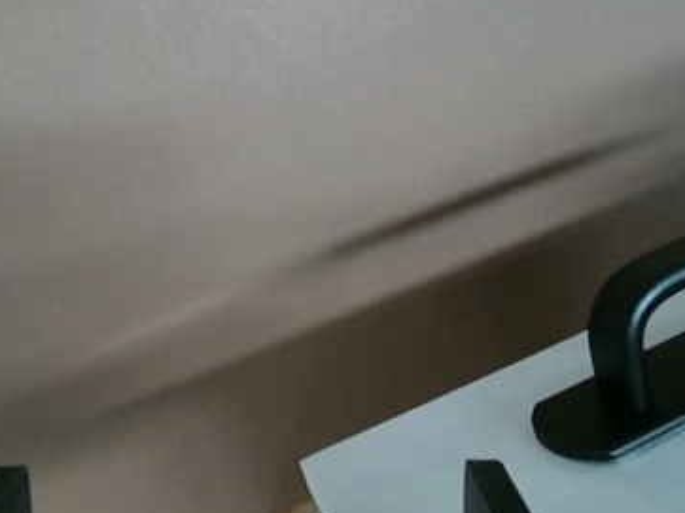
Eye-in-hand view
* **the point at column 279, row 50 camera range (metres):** 0.292
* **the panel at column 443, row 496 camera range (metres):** 0.211
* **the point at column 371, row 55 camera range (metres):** 0.306
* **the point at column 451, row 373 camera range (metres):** 0.359
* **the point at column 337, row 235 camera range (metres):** 0.320
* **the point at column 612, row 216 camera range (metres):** 0.370
